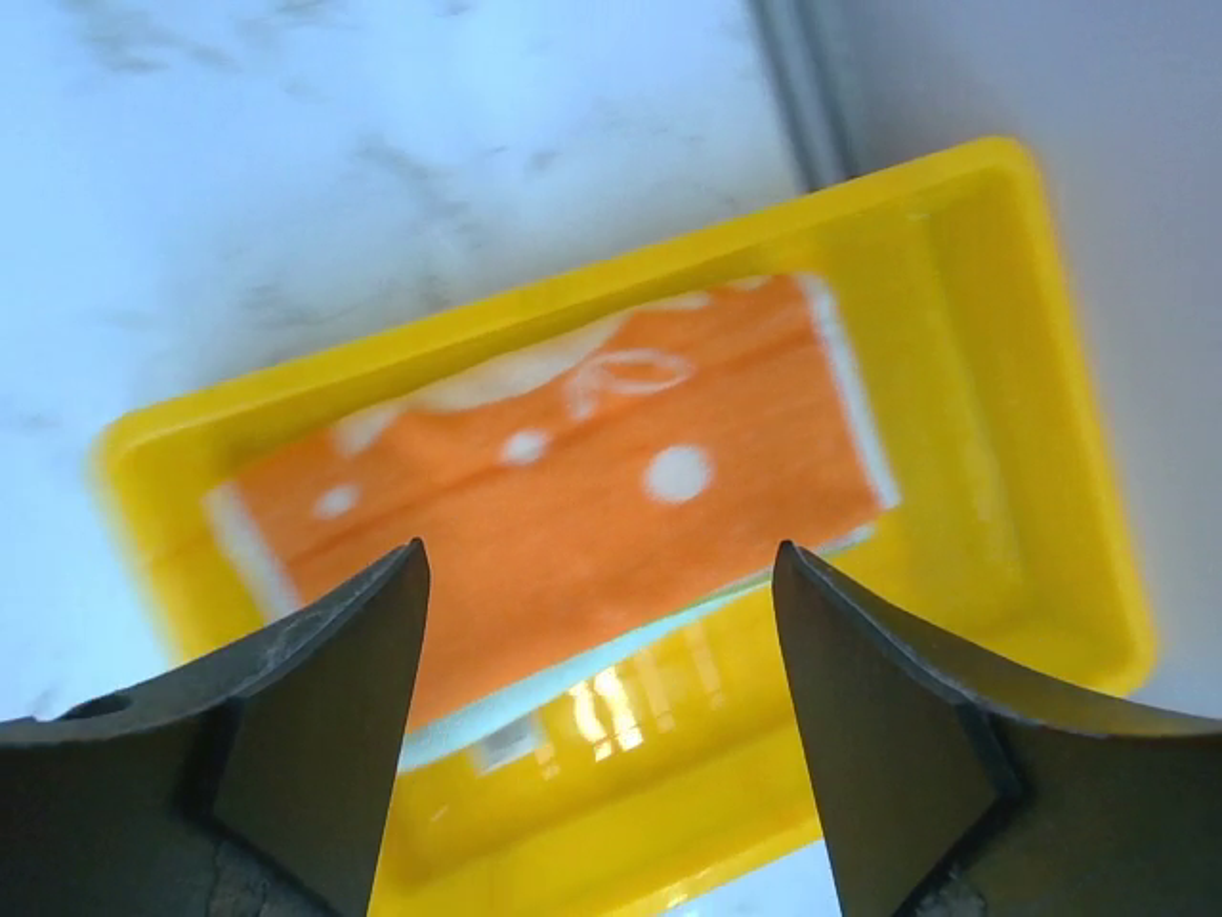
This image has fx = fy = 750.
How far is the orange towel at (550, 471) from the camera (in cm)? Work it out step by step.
Actual span ≈ 12.1 cm
Edge pixels: (499, 357), (622, 633)
Span in the image = sqrt((622 - 499)^2 + (633 - 357)^2) = 302 px
Distance = focal length * actual span / span in the image = 750 * 12.1 / 302 = 30.0 cm
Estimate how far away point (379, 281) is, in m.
0.314
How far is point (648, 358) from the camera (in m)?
0.293
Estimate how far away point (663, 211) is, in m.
0.336
